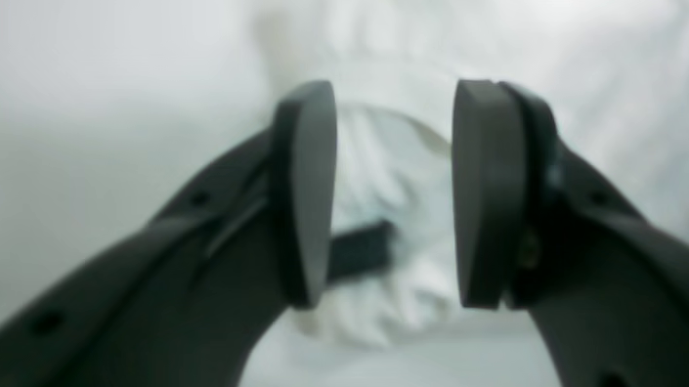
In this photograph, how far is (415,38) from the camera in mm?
239

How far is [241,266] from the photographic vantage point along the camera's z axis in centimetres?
8.9

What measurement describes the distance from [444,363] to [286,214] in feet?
0.573

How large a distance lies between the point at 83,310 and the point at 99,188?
236 millimetres

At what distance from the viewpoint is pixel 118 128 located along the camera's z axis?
27.9 cm

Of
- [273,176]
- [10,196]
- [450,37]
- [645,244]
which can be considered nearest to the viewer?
[645,244]

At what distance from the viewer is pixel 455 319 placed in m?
0.240

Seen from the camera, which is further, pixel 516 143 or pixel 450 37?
pixel 450 37

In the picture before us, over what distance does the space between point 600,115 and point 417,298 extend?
116 millimetres

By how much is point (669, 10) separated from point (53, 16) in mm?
305

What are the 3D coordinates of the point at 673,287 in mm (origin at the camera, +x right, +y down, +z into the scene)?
(40, 11, 61)

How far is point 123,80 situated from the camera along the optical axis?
0.278 m

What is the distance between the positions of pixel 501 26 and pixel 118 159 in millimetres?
198

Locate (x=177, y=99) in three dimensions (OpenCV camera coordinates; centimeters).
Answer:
(-8.1, -4.7, 27.0)

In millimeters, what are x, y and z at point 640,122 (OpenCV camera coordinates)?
(130, -31, 218)

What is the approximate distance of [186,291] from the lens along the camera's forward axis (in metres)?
0.077

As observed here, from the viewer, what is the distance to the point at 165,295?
73 mm

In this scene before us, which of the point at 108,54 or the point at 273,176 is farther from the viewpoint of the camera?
the point at 108,54

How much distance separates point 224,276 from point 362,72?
0.582 ft

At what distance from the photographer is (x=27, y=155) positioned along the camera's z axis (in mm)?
294

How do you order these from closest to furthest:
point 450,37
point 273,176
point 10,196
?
point 273,176
point 450,37
point 10,196

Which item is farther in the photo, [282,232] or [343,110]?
[343,110]

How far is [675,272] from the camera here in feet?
0.206
